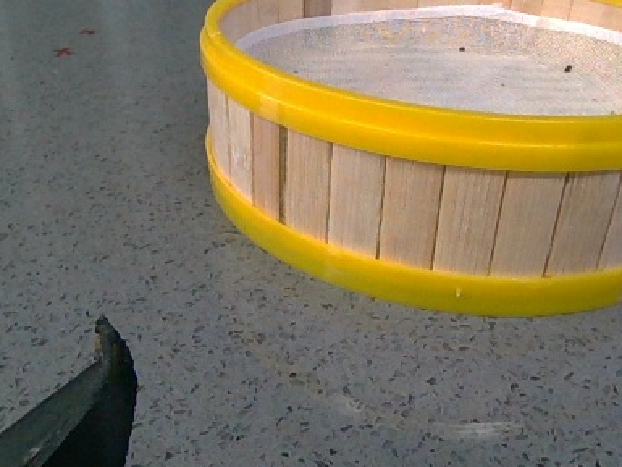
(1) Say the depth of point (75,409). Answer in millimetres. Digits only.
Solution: 83
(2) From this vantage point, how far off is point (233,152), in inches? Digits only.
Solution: 9.2
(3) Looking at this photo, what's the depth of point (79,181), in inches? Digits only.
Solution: 10.9
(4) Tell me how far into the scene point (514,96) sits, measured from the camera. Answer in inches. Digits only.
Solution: 11.8
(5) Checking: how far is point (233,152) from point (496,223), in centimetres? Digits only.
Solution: 9.7
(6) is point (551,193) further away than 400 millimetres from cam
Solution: no
